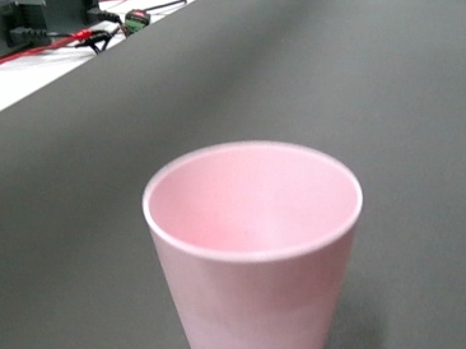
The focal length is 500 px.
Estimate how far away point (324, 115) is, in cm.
42.8
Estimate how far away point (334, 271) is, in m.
0.168
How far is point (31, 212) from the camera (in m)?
0.322
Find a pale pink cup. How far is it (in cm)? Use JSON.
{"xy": [251, 219], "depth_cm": 21.5}
